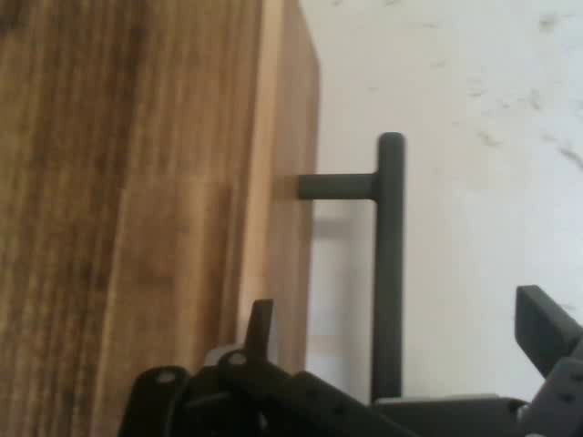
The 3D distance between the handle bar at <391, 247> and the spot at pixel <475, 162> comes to 10.4 cm.
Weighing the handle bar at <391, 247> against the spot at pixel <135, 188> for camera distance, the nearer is the spot at pixel <135, 188>.
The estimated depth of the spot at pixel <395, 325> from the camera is 26.5 cm.
